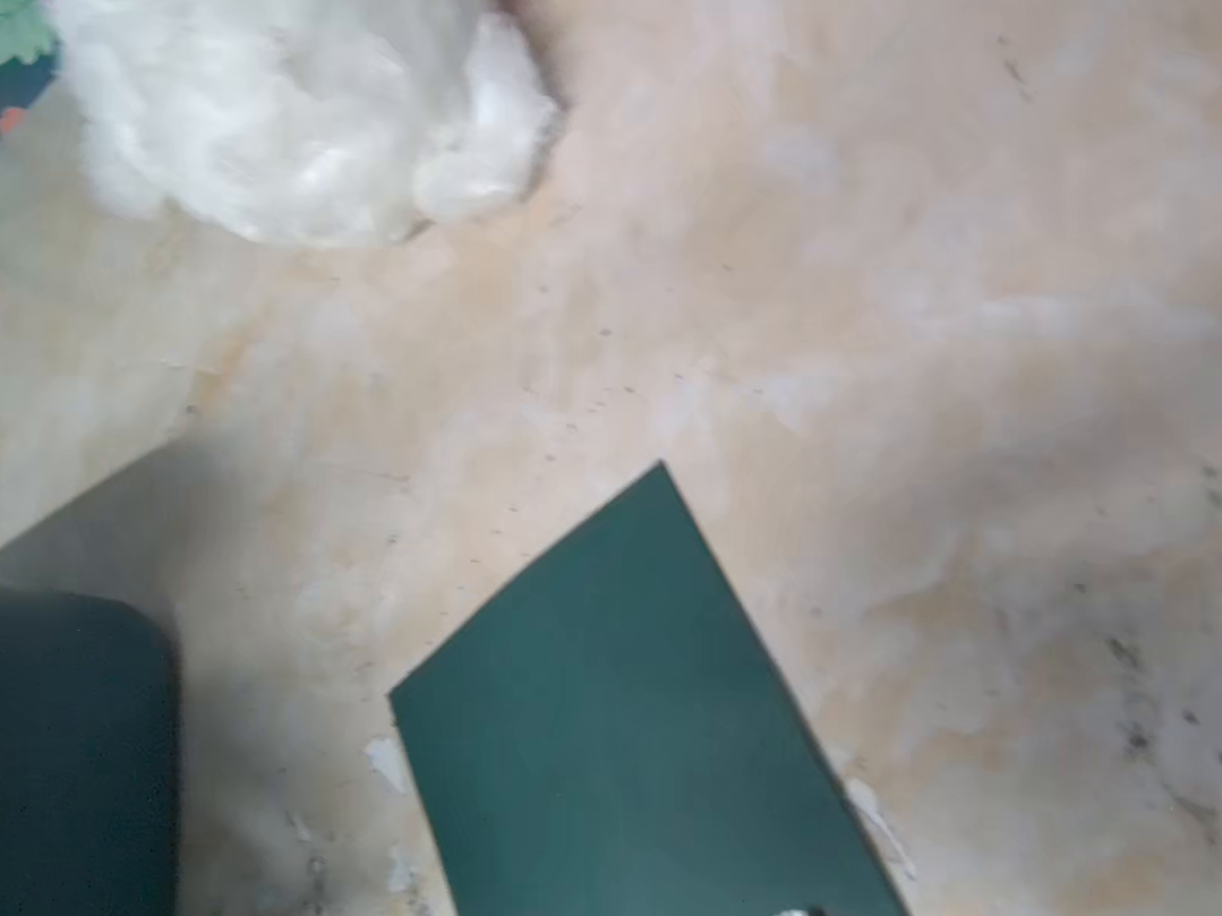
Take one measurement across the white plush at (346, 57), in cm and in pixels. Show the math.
Actual span ≈ 12.3 cm
Edges: (62, 57), (530, 57)
Span in pixels = 530 − 62 = 468 px
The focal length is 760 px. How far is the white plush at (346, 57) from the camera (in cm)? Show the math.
Depth = focal length × actual span ÷ span in pixels = 760 × 12.3 ÷ 468 = 20.0 cm
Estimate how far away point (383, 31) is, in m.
0.201
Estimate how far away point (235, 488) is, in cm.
29.4
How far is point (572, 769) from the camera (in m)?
0.194
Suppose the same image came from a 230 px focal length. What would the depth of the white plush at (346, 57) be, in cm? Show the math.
Depth = focal length × actual span ÷ span in pixels = 230 × 12.3 ÷ 468 = 6.0 cm
